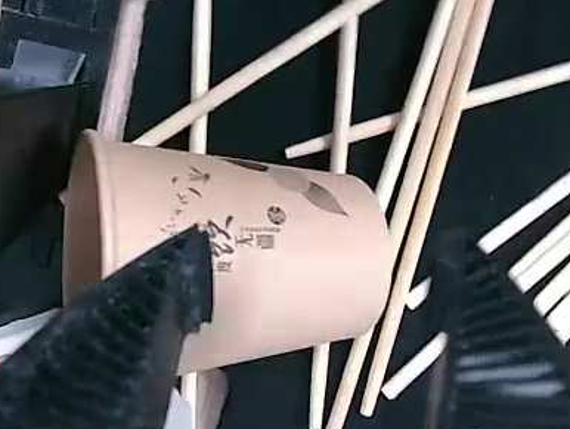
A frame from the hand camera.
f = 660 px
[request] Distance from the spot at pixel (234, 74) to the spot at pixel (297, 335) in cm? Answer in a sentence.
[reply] A straight line from the spot at pixel (297, 335) to the spot at pixel (234, 74) would be 9.2 centimeters long.
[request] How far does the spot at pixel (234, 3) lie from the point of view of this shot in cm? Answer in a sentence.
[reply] The depth of the spot at pixel (234, 3) is 21.7 centimeters.
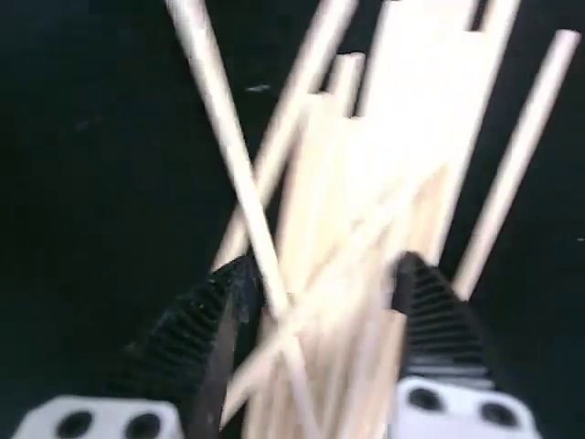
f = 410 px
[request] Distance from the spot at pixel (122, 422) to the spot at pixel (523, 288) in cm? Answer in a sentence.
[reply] A straight line from the spot at pixel (523, 288) to the spot at pixel (122, 422) would be 12.0 centimeters long.
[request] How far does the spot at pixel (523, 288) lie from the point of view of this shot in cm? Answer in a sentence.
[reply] The depth of the spot at pixel (523, 288) is 13.3 centimeters.
